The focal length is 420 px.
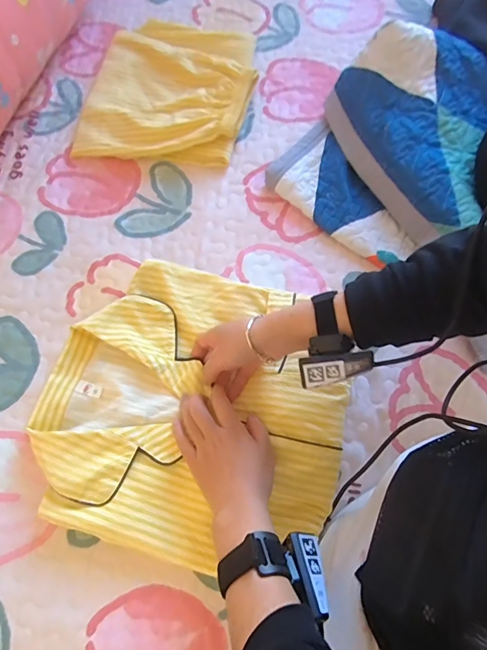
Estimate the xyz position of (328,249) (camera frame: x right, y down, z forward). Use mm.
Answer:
(116, -103, 570)

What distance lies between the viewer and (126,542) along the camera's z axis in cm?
43.2

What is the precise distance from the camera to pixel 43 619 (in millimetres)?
420

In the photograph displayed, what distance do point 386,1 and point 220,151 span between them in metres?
0.431

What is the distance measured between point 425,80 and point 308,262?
0.962 feet

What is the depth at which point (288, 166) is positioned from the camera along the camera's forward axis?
59.4 cm

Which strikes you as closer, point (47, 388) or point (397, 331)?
point (397, 331)

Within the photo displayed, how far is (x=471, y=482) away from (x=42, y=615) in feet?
1.407

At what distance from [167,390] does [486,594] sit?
35.5cm

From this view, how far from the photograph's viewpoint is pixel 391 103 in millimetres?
574

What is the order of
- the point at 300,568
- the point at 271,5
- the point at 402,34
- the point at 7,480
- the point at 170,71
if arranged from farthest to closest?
the point at 271,5 > the point at 170,71 > the point at 402,34 > the point at 7,480 > the point at 300,568

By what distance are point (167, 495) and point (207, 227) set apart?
1.169 ft

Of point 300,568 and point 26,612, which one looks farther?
point 26,612

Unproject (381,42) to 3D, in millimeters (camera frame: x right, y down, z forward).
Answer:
(183, -375, 555)

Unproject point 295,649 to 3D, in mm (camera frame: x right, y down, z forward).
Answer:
(33, 207, 266)

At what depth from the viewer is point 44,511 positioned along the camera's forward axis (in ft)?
1.450

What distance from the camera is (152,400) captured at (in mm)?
496

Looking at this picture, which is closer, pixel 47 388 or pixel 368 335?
pixel 368 335

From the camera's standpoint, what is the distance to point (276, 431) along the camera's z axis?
0.468 metres

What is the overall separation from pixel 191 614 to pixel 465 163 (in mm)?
623

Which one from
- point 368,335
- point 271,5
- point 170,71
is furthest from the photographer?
point 271,5

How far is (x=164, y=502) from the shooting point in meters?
0.453

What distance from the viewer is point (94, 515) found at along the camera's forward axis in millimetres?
440
